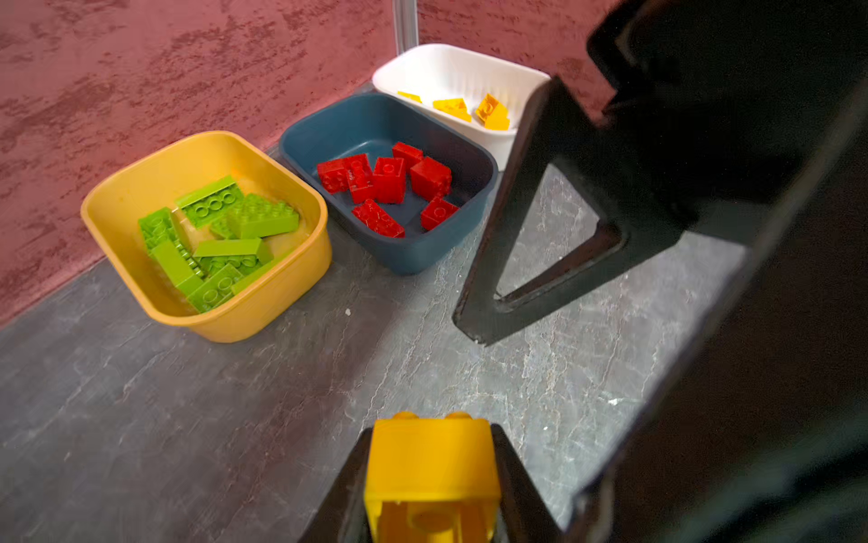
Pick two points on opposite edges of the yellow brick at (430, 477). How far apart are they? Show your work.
True span ≈ 3.2 cm
Edge pixels: (365, 477), (498, 477)
Apparent span = 498 - 365 = 133 px
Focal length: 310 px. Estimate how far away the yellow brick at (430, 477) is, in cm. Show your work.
Distance = focal length × true span / apparent span = 310 × 3.2 / 133 = 7.5 cm
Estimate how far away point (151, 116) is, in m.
0.356
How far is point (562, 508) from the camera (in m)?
0.215
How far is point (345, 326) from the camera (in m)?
0.297
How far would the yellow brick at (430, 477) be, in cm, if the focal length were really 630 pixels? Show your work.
Distance = focal length × true span / apparent span = 630 × 3.2 / 133 = 15.2 cm
